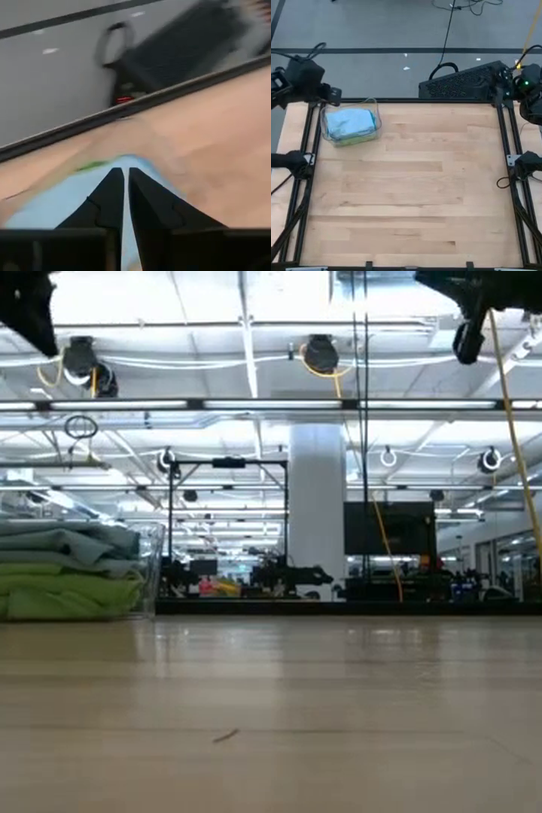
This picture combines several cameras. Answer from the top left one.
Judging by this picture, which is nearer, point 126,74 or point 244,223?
point 244,223

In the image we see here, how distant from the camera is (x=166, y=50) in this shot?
94.9cm

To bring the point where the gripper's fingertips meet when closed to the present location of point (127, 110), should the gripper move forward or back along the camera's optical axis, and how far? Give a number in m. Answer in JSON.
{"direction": "forward", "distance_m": 0.371}

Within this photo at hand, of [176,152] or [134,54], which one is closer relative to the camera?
[176,152]

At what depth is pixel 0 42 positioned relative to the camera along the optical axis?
1488 millimetres

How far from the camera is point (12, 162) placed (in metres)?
0.404

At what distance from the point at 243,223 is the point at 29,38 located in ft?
5.319

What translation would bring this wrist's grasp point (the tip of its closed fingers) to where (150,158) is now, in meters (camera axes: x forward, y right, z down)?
(0.357, 0.030, 0.023)

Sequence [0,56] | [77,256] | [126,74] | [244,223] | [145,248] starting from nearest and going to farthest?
[77,256], [145,248], [244,223], [126,74], [0,56]

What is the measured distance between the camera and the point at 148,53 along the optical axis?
923mm

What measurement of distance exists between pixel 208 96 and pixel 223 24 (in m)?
0.671

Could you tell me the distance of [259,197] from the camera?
1.592 feet

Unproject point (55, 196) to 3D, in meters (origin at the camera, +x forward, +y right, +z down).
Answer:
(0.331, -0.113, 0.085)

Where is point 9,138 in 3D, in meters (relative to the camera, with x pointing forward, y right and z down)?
(1.259, -0.691, 0.019)

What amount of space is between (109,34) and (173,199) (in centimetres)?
143.2

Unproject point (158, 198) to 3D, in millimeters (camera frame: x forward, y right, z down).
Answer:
(76, 7, 19)

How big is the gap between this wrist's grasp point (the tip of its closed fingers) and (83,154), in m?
0.339

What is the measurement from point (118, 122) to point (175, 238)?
429 mm

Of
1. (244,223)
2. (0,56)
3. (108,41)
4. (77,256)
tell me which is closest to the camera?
(77,256)

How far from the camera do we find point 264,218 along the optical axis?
47.0cm

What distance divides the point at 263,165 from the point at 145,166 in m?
0.261

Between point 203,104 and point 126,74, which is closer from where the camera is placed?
point 203,104

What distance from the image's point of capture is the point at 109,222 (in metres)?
0.061

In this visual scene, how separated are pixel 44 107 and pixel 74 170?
107.3cm

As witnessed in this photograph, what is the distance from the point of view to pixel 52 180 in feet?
1.323

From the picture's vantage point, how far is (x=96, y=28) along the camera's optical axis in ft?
5.550

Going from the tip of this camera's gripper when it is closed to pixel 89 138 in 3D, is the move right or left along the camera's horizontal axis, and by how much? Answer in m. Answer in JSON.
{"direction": "left", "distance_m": 0.084}
